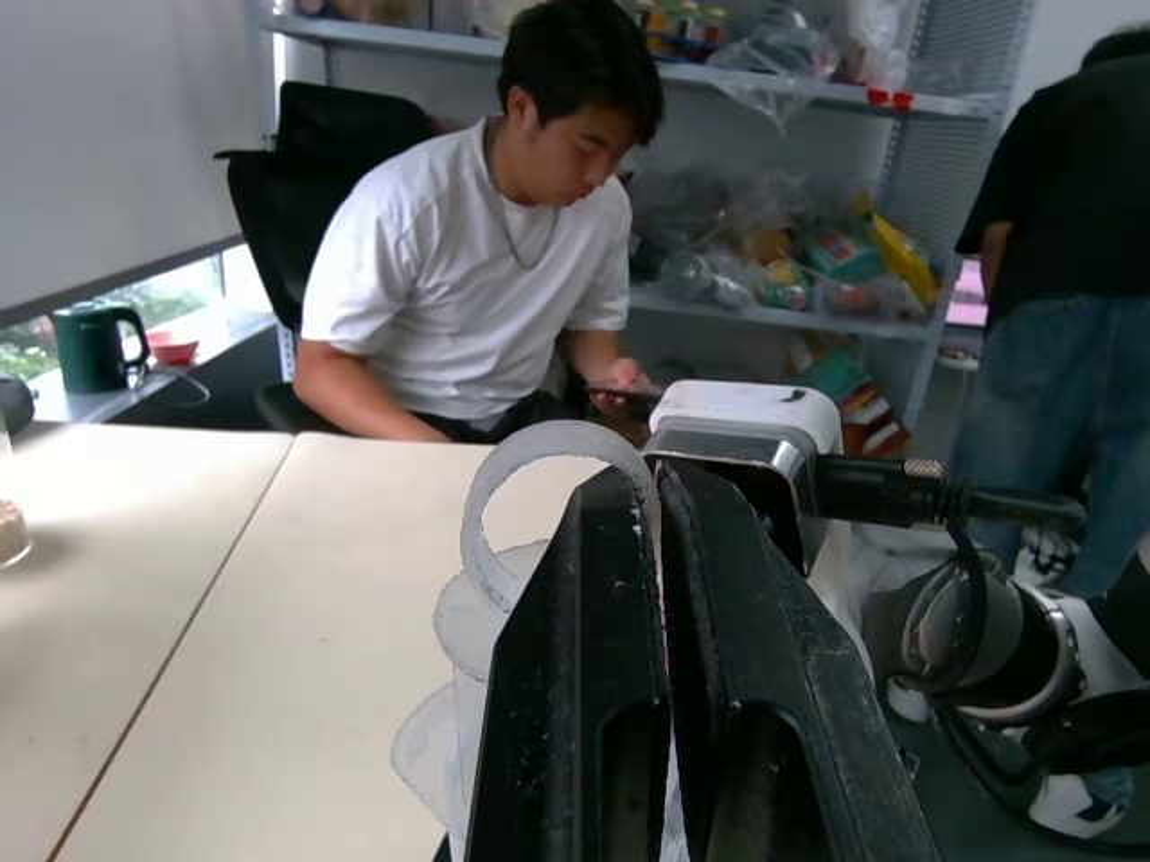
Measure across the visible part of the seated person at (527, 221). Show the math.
True size: about 39.8 cm
Endpoints: (337, 213), (630, 226)
Size in the image = sqrt((630 - 337)^2 + (226 - 213)^2) = 293 px
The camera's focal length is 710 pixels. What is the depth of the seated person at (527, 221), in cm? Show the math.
Distance from the camera = focal length * true size / size in the image = 710 * 39.8 / 293 = 96.4 cm
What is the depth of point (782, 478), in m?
0.152
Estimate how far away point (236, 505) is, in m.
0.524
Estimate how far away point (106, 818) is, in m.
0.301
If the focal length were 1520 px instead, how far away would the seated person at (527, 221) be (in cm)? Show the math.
Distance from the camera = focal length * true size / size in the image = 1520 * 39.8 / 293 = 206.5 cm
